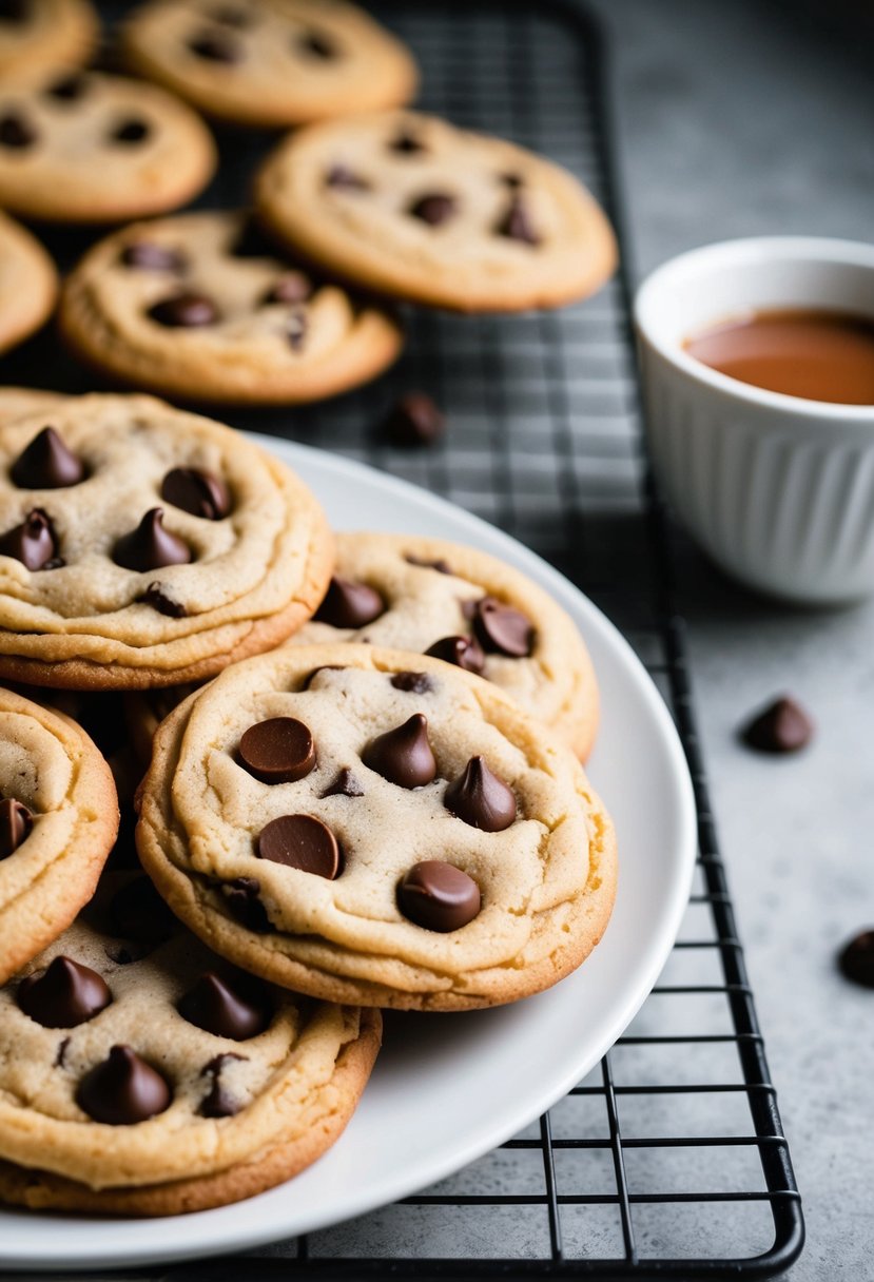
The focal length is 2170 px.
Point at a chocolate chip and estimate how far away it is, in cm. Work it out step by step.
Location: (123, 1090)
Edges: (76, 1092), (170, 1088)
Size in pixels = sqrt((170 - 76)**2 + (1092 - 1088)**2) = 94 px
True size ~ 1.3 cm
Distance from the camera = focal length * true size / size in pixels = 2170 * 1.3 / 94 = 30.0 cm
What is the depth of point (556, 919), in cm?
33.5
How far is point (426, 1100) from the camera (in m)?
0.326
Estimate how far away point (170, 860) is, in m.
0.330
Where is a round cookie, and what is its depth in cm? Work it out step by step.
Location: (374, 830)
Edges: (152, 768), (613, 899)
Size in pixels = sqrt((613 - 152)**2 + (899 - 768)**2) = 479 px
True size ~ 7.5 cm
Distance from the camera = focal length * true size / size in pixels = 2170 * 7.5 / 479 = 34.0 cm
